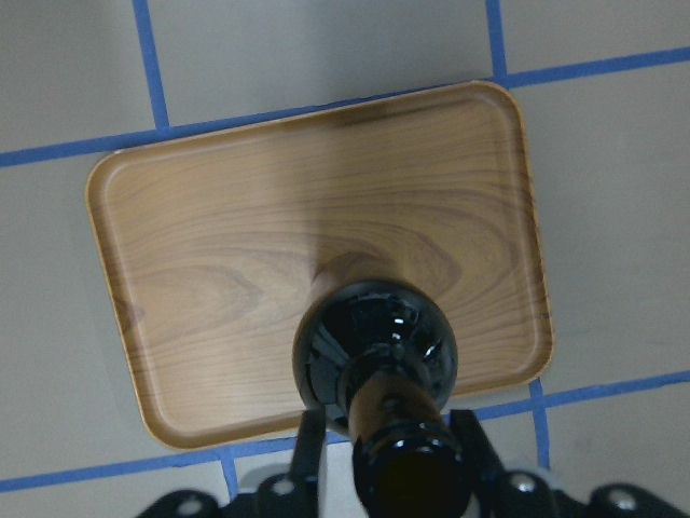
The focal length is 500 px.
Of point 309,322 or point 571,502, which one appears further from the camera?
point 309,322

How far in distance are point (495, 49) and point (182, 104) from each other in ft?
0.73

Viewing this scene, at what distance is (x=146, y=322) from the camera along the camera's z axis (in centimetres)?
36.6

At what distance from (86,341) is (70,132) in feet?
0.50

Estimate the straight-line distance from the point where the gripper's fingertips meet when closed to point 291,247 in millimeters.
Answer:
220

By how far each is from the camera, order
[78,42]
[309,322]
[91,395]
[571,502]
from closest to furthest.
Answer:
1. [571,502]
2. [309,322]
3. [78,42]
4. [91,395]

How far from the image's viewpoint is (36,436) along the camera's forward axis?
377mm

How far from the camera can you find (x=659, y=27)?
354mm

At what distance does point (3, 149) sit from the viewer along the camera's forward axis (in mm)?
351

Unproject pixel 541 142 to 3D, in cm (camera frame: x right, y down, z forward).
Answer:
(13.9, -8.3, 36.1)

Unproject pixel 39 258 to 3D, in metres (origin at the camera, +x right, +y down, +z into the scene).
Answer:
(-0.225, 0.000, 0.361)

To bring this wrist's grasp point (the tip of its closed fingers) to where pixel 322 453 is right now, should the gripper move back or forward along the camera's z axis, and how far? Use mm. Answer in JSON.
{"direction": "back", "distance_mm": 20}

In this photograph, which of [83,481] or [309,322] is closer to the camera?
[309,322]

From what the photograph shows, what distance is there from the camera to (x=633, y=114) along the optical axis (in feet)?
1.18

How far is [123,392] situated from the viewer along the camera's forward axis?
0.37 metres

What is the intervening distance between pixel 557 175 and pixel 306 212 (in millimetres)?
185

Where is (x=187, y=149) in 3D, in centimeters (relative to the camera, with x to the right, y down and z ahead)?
(-11.5, -7.7, 35.2)

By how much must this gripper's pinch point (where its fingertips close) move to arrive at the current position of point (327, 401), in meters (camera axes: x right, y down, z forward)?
(-0.021, -0.001, 0.039)

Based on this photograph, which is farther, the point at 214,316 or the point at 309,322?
the point at 214,316

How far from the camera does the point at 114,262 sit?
360mm

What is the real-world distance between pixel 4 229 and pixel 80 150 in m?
0.08

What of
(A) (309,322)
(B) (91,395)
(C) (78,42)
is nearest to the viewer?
(A) (309,322)

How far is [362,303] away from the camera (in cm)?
20.3

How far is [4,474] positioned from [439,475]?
40.0 centimetres

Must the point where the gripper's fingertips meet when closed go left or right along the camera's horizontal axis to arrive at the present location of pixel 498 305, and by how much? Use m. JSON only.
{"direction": "right", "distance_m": 0.099}

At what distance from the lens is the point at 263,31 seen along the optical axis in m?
0.35

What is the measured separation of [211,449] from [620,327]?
1.069ft
